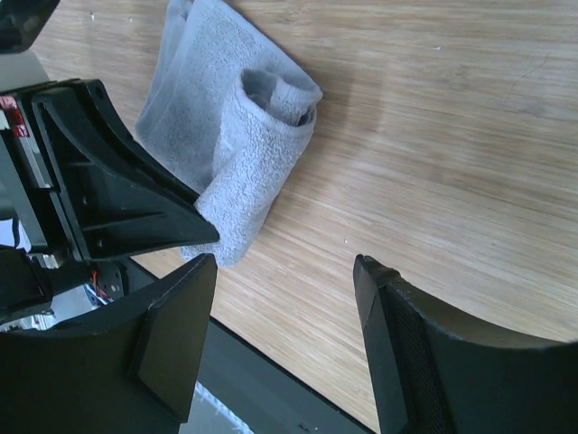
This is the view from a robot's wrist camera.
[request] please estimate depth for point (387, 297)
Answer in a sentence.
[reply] From where the picture was taken, point (387, 297) is about 10.2 cm away.
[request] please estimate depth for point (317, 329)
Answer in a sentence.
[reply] From where the picture was taken, point (317, 329) is about 27.4 cm away.
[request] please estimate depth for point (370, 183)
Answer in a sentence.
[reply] From where the picture was taken, point (370, 183) is about 20.8 cm away.
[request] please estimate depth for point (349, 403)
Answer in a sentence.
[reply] From where the picture was taken, point (349, 403) is about 27.6 cm away.
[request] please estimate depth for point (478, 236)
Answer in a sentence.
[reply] From where the picture was taken, point (478, 236) is about 17.9 cm away.
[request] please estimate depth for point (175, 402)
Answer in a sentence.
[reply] From where the picture was taken, point (175, 402) is about 9.9 cm away.
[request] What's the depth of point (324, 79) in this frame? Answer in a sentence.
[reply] The image puts point (324, 79) at a depth of 20.6 cm.
